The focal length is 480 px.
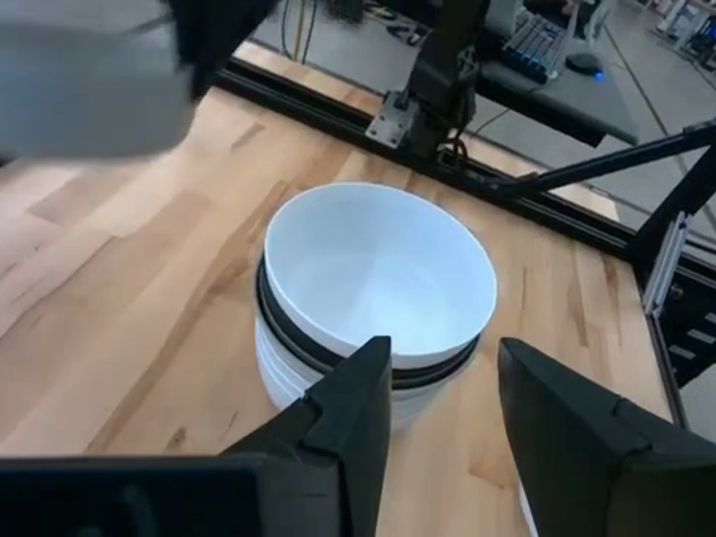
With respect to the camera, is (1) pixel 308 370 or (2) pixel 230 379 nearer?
(1) pixel 308 370

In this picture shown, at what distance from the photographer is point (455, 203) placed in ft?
2.20

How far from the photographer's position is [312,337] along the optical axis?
27.9 centimetres

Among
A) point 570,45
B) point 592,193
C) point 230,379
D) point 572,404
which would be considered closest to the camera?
point 572,404

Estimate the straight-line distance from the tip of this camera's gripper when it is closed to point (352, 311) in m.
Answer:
0.26

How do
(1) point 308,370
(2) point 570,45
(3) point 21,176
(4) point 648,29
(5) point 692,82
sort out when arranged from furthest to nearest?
(4) point 648,29 → (5) point 692,82 → (2) point 570,45 → (3) point 21,176 → (1) point 308,370

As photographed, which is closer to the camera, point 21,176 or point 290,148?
point 21,176

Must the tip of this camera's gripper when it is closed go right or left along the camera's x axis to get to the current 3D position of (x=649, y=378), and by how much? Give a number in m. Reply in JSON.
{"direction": "right", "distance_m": 0.317}

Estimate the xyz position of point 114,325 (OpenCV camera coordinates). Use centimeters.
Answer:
(-19.1, 4.5, 39.6)

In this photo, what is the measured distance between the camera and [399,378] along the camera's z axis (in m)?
0.28

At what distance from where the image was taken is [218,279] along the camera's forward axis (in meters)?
0.46

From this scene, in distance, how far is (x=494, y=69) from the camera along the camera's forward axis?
3.106ft

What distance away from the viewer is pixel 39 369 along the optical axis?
0.36 meters

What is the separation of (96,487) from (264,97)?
0.72m

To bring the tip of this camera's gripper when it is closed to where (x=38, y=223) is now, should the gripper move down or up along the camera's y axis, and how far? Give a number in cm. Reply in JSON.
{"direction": "up", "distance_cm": 6.0}

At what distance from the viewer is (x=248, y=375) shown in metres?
0.40

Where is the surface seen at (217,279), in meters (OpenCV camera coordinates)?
(-0.129, 0.010, 0.458)

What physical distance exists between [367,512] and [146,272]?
0.41 metres

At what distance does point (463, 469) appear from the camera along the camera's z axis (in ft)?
1.26

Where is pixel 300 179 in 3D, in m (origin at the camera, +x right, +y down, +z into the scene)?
(-0.070, -0.109, 0.606)

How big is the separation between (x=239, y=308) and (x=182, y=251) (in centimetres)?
8.3

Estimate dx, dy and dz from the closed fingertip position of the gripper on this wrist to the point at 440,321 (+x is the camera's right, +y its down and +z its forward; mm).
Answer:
(43, 20, 253)

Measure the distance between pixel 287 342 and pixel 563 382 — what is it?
0.23 meters

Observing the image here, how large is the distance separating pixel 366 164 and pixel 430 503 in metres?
0.45

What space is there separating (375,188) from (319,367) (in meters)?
0.15

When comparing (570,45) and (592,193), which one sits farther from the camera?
(570,45)

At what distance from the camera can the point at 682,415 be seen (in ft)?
1.63
